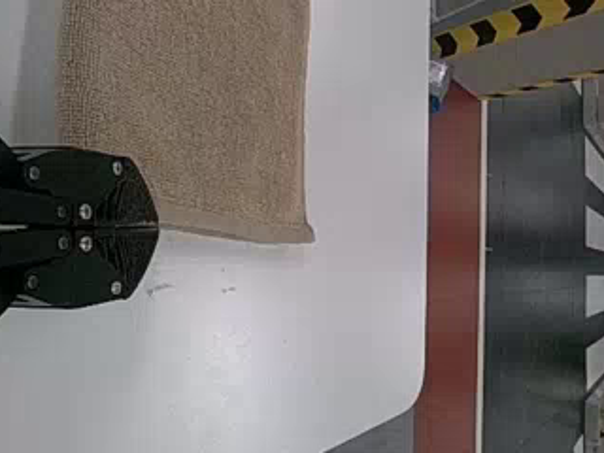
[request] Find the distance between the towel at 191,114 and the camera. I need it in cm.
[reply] 23.9 cm.
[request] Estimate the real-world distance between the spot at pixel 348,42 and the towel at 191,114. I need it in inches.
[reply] I get 7.6 in.
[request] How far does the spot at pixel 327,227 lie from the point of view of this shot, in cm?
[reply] Estimated at 34.2 cm.
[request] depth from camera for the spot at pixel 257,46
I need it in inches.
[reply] The camera is 11.0 in from the spot at pixel 257,46.
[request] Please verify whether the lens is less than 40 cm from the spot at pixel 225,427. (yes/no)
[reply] yes
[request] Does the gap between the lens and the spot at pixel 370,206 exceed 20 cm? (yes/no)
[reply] yes
